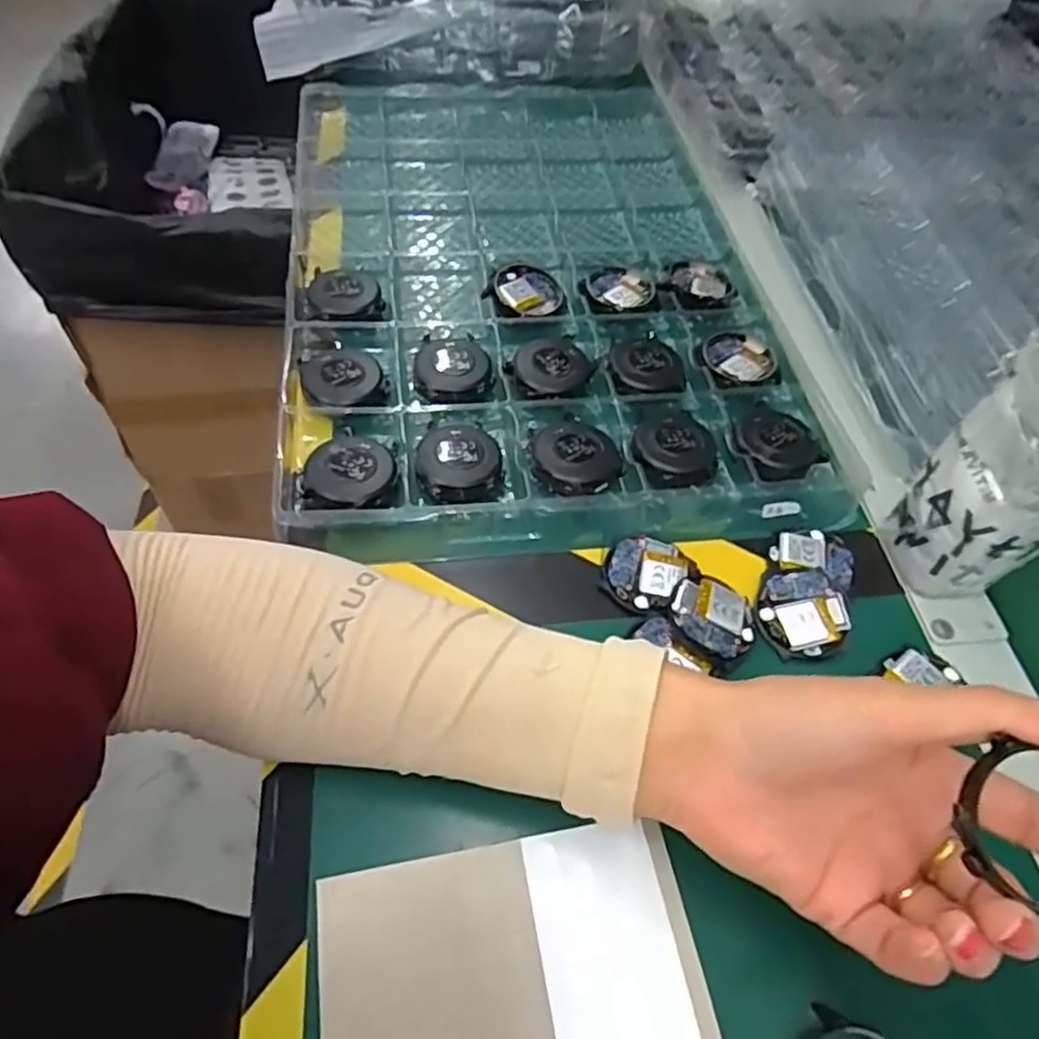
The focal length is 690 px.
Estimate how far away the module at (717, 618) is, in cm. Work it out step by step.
Opposite edges: (677, 590), (753, 642)
Actual span ≈ 4.2 cm
Span in pixels = sqrt((753 - 677)^2 + (642 - 590)^2) = 92 px
Distance from the camera = focal length * actual span / span in pixels = 690 * 4.2 / 92 = 31.5 cm
